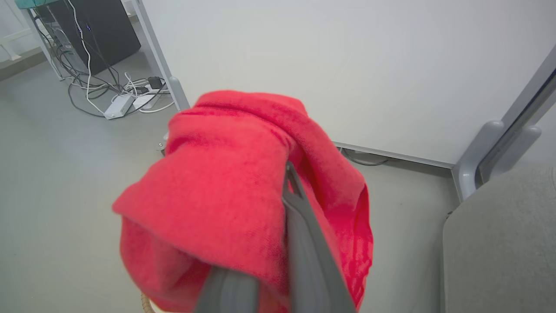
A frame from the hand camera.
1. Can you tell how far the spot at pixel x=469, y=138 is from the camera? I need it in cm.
52.3 cm.
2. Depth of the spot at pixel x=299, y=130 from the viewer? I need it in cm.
8.9 cm or so.
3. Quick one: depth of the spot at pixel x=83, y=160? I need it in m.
It's about 0.837 m away.
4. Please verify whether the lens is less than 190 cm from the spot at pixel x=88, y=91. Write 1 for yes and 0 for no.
1
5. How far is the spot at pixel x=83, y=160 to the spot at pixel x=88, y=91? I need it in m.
Straight line: 0.683 m.
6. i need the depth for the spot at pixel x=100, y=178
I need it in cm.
It's roughly 76.2 cm from the lens.
